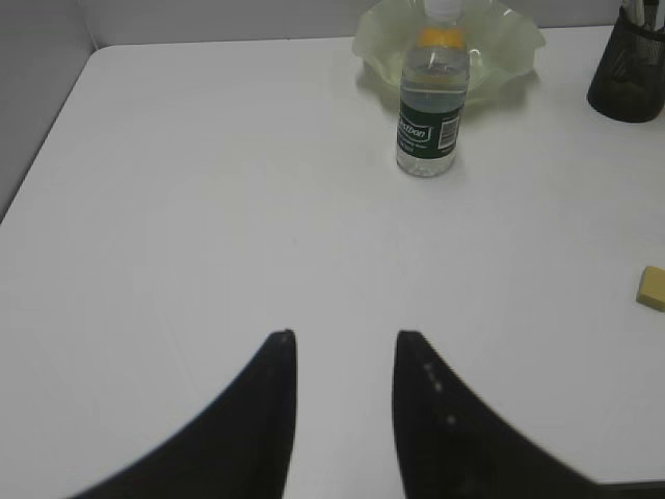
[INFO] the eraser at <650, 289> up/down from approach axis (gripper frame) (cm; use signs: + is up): -11.3
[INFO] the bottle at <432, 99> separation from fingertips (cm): 36.0
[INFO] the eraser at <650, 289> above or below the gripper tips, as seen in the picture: above
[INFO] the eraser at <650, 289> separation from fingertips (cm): 37.1
